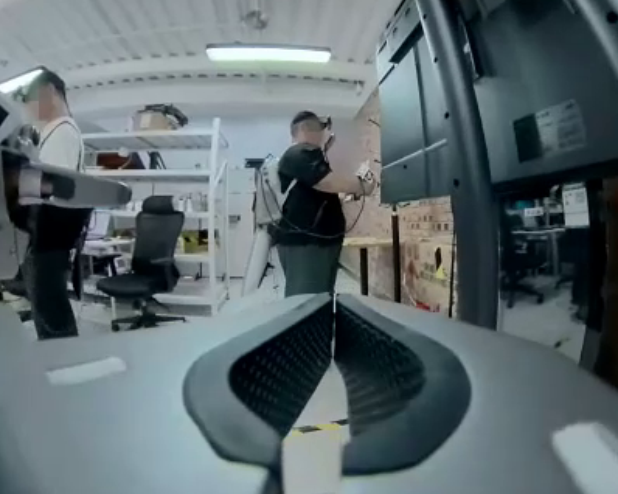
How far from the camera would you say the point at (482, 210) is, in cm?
20.9 centimeters

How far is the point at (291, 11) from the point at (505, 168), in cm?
227.5 centimeters

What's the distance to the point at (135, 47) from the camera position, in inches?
64.7 inches

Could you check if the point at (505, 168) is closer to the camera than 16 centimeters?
no

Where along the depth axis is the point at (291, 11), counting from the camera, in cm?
138.4 centimeters

